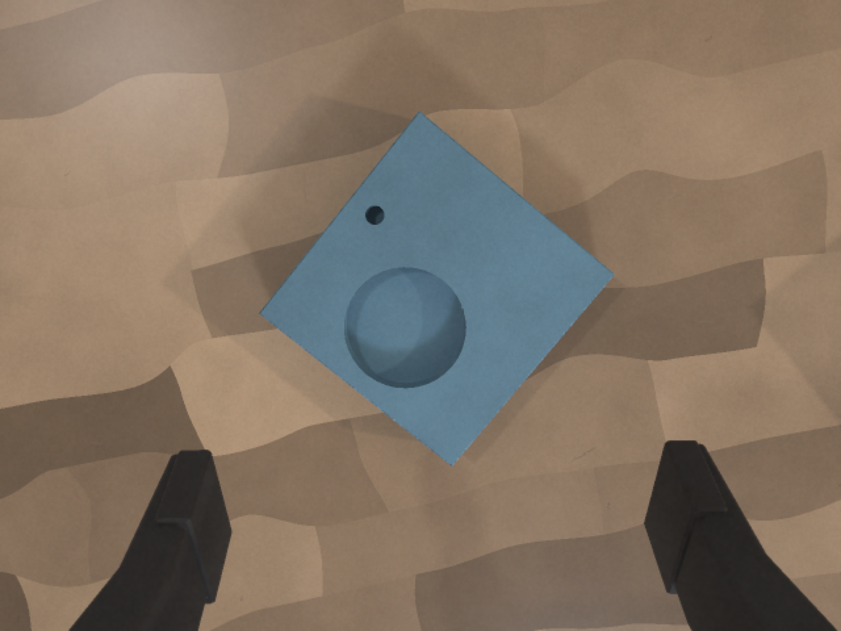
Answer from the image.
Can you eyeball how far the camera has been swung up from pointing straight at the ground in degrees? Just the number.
7
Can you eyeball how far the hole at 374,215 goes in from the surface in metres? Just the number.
0.007
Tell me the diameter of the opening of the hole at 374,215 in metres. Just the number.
0.006
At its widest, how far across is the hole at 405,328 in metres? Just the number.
0.039
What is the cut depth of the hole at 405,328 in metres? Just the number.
0.008
